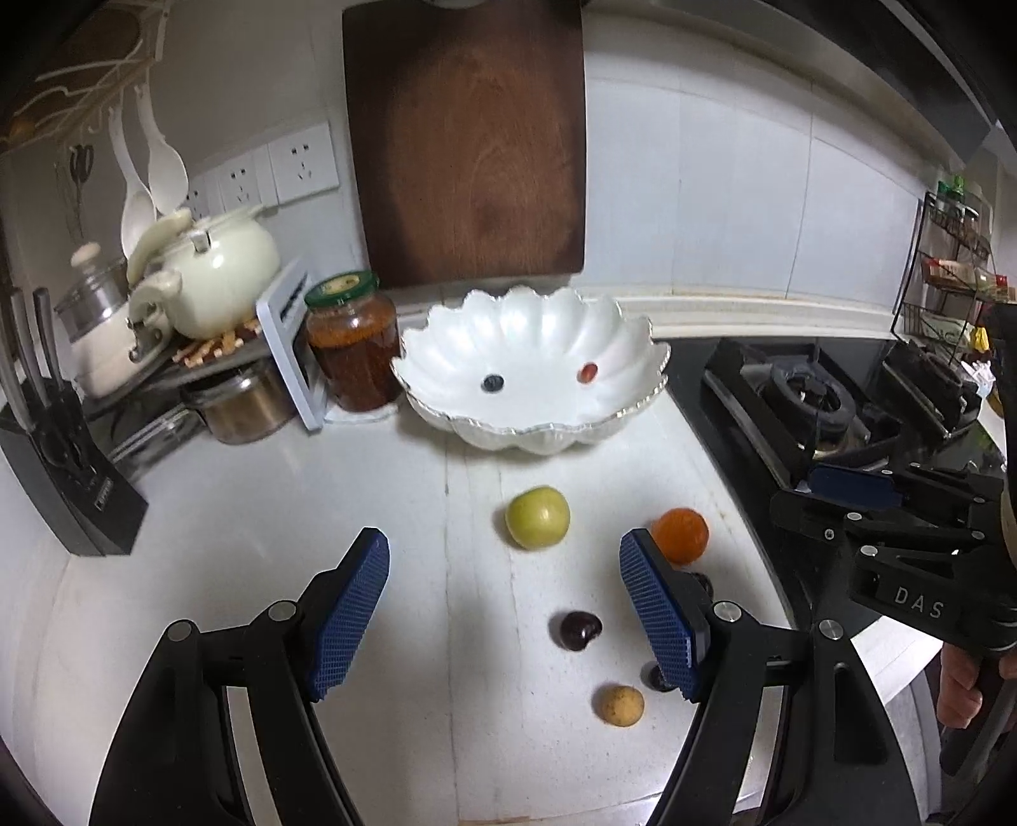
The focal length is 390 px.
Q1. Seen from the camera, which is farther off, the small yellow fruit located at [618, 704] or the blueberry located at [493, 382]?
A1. the blueberry

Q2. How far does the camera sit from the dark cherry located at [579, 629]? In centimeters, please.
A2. 22.4 cm

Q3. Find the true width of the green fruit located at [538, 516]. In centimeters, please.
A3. 4.9 cm

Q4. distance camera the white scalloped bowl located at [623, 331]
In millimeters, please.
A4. 443 mm

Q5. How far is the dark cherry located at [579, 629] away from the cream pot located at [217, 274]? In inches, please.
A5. 17.7 in

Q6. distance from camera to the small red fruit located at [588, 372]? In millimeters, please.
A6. 427 mm

